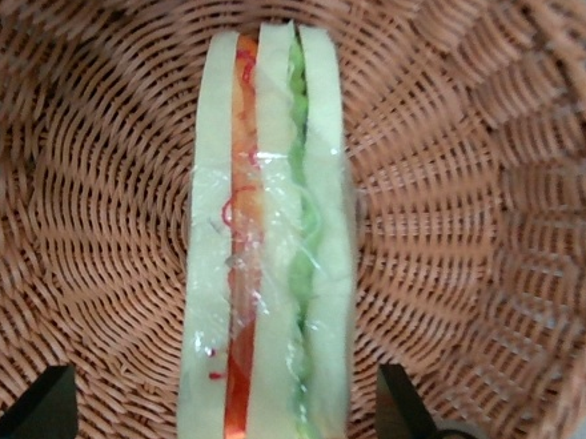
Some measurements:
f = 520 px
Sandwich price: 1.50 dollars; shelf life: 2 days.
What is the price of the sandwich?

The sandwich's price is 1.50 dollars.

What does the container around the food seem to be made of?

It seems to be made of woven wicker.

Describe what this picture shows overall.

A sandwich with pale bread and layers of orange-red and green filling lies in a brown woven basket. It appears to be in a clear plastic wrapper. Dark gripper fingers show at the lower left and lower right edges.

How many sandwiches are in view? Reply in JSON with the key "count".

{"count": 1}

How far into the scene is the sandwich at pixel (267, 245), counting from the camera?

14.8 cm.

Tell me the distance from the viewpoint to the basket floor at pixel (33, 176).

24.0 cm.

